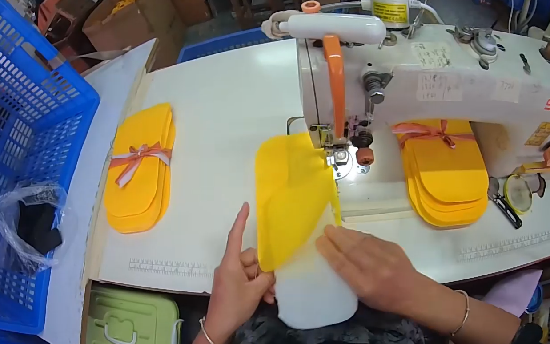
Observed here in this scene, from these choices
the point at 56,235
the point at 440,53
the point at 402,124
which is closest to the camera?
the point at 440,53

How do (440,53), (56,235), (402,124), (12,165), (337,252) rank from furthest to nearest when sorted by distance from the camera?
1. (12,165)
2. (56,235)
3. (402,124)
4. (337,252)
5. (440,53)

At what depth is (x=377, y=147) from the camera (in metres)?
0.405

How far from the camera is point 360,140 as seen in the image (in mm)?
283

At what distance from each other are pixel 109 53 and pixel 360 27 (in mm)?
841

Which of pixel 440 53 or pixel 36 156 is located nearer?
pixel 440 53

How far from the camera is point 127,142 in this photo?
481 millimetres

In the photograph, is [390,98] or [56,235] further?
[56,235]

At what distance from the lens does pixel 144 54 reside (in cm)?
69.3

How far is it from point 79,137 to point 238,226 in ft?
1.853

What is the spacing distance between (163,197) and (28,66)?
1.897 ft

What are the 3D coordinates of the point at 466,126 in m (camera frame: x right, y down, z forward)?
(0.306, -0.073, 0.351)

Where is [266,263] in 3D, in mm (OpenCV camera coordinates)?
(-9, 112, 322)

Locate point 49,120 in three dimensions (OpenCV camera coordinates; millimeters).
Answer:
(-733, -185, 662)

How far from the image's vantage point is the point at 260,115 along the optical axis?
0.558 m

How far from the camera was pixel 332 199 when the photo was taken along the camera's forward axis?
37.7 centimetres

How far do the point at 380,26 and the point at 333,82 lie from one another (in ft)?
0.196

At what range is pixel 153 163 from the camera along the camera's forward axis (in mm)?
445

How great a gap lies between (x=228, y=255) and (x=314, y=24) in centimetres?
26.3

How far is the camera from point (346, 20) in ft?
0.613

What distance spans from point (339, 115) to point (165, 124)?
15.10 inches

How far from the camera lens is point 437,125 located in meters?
0.355
